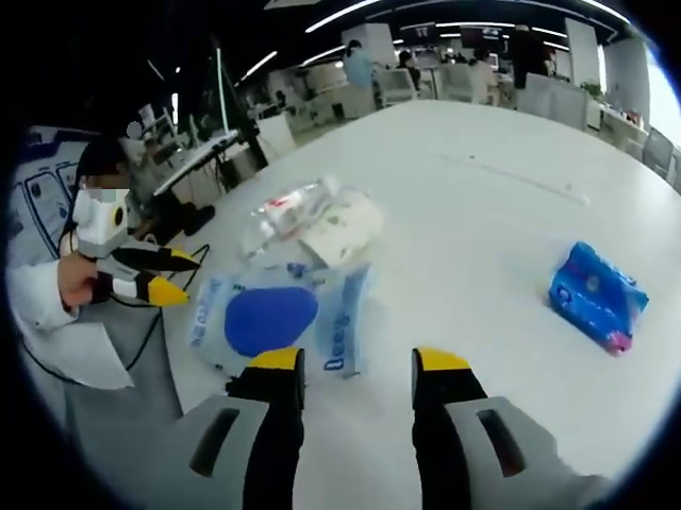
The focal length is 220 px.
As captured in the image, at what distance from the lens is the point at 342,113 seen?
4088 millimetres

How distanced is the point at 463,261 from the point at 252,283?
22.9 cm

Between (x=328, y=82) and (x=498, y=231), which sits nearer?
(x=498, y=231)

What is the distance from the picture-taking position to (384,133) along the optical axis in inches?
22.18

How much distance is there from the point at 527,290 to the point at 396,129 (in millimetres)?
561

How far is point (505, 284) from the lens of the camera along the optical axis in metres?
0.180

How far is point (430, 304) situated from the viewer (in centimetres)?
19.2

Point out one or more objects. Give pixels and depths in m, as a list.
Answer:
- pack [277,313]: 0.184 m

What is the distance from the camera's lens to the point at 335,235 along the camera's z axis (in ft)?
0.709

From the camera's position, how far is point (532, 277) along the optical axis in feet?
0.565

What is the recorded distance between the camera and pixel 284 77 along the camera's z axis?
3.881 metres

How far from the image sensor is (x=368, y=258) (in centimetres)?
25.2

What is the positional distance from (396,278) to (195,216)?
0.511m

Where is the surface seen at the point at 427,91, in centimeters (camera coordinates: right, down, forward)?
(100.8, -210.4, 237.0)

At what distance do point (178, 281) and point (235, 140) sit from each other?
377 millimetres

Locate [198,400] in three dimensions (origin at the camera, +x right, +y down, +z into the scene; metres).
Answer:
(-0.170, 0.168, 0.162)

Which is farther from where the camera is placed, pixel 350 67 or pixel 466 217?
pixel 350 67

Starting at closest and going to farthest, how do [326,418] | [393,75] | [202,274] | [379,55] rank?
[326,418] → [202,274] → [393,75] → [379,55]
